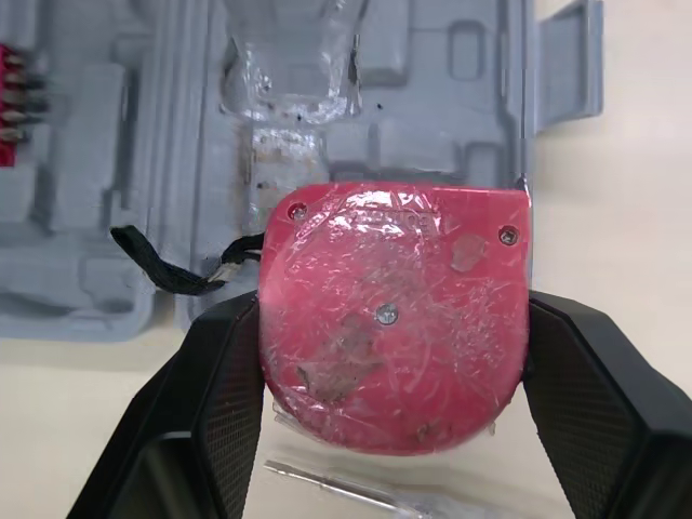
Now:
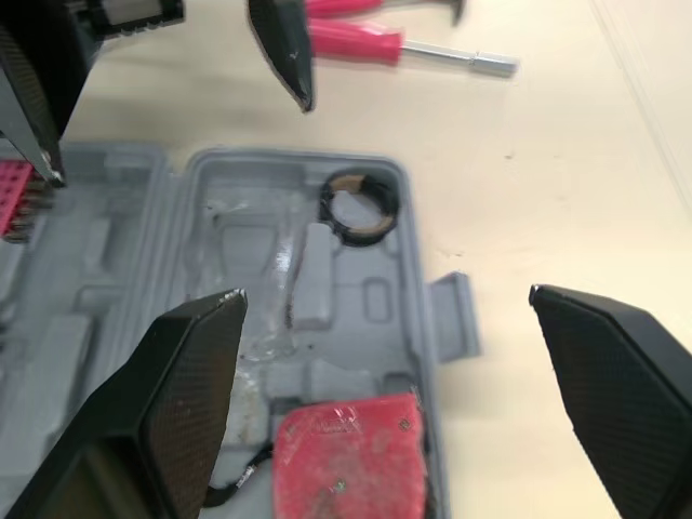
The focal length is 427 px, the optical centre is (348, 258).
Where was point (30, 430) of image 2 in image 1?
[84, 184]
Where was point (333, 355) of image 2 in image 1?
[406, 116]
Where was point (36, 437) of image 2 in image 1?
[90, 191]
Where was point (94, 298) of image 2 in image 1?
[131, 51]
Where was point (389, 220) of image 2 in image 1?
out of view
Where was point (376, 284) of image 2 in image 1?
[467, 31]
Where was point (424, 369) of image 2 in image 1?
[520, 133]
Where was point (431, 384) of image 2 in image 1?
[528, 151]
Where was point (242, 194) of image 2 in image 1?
out of view
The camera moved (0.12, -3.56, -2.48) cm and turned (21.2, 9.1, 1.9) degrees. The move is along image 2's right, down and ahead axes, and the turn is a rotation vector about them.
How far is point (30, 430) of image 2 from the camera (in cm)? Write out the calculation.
In image 1: (84, 184)
Lens distortion: small
With the camera's turn undone = (84, 184) rotated by (-21.2, -9.1, -1.9) degrees = (-24, 356)
Parallax in y = 356 - 430 = -74 px
Pixels from centre = 356 - 258 = 98 px
Depth = (focal length * move down - pixels from centre * move ahead) / parallax = (427 * (-3.56) - 98 * (-2.48)) / (-74) = (-1520.12 - (-243.04)) / (-74) = -1277.08 / (-74) = 17.3 cm
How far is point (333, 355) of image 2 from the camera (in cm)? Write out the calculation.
In image 1: (406, 116)
Lens distortion: small
With the camera's turn undone = (406, 116) rotated by (-21.2, -9.1, -1.9) degrees = (334, 279)
Parallax in y = 279 - 355 = -76 px
Pixels from centre = 279 - 258 = 21 px
Depth = (focal length * move down - pixels from centre * move ahead) / parallax = (427 * (-3.56) - 21 * (-2.48)) / (-76) = (-1520.12 - (-52.08)) / (-76) = -1468.04 / (-76) = 19.3 cm
